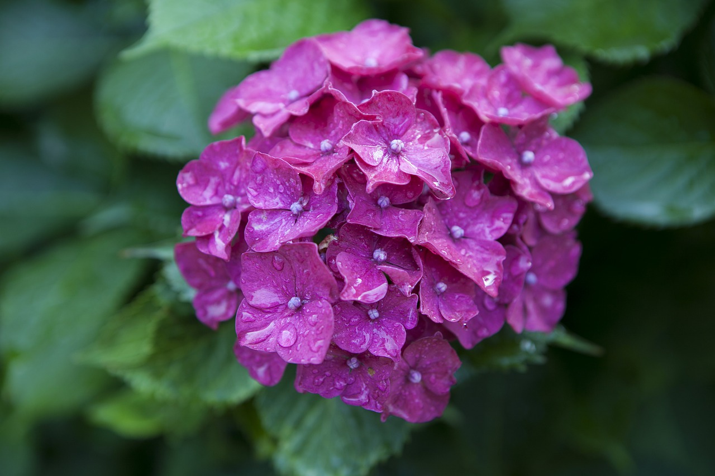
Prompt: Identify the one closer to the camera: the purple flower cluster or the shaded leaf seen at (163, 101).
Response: the purple flower cluster

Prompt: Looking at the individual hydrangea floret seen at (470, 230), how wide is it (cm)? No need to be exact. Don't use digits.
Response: four centimetres

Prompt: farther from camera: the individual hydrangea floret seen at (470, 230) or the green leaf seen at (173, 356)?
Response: the green leaf

